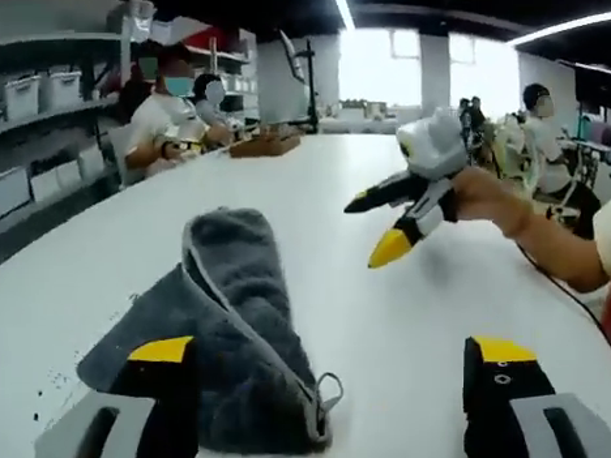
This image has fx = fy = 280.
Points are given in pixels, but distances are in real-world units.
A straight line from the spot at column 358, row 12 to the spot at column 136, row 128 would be 504 centimetres long.
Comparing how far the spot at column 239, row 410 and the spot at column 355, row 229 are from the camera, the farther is the spot at column 355, row 229.
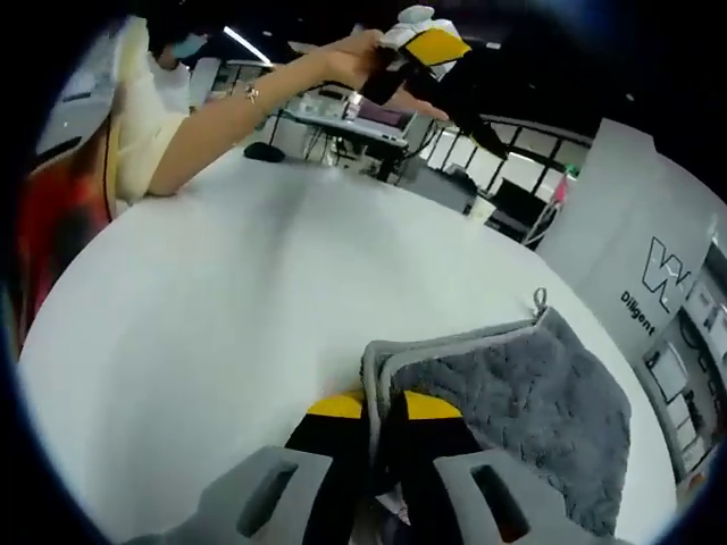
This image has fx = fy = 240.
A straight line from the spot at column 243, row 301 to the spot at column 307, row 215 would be 17 centimetres long.
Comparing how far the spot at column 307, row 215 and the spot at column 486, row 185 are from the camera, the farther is the spot at column 486, row 185.
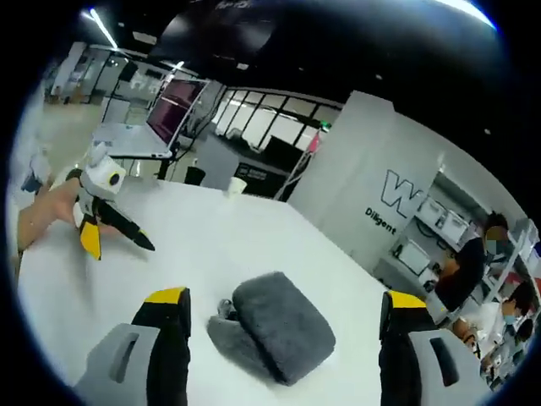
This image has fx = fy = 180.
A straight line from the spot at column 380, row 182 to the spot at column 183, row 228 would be 250 centimetres long.
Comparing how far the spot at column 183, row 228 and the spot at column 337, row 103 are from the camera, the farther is the spot at column 337, row 103.
